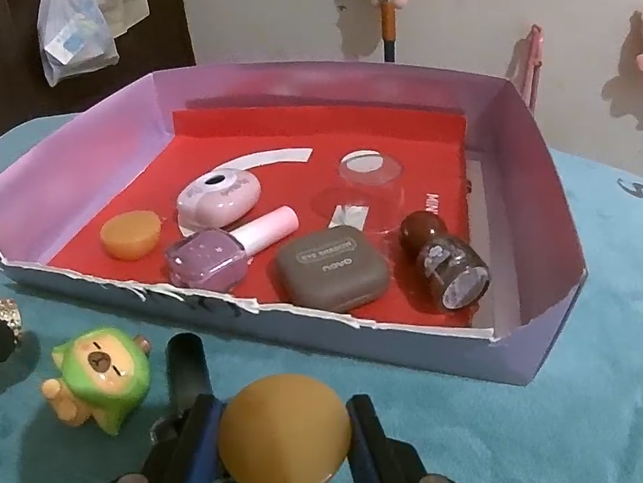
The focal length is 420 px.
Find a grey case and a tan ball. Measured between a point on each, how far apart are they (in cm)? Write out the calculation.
Grey case: at (331, 268), depth: about 19.4 cm
Tan ball: at (285, 432), depth: about 10.8 cm
Difference in the image plane: about 5.5 cm
Depth difference = 19.4 - 10.8 = 8.6 cm
Total distance = sqrt(difference in the image plane^2 + depth difference^2) = sqrt(5.5^2 + 8.6^2) = 10.2 cm
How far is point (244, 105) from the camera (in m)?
0.334
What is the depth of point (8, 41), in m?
0.646
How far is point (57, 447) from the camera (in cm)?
16.4
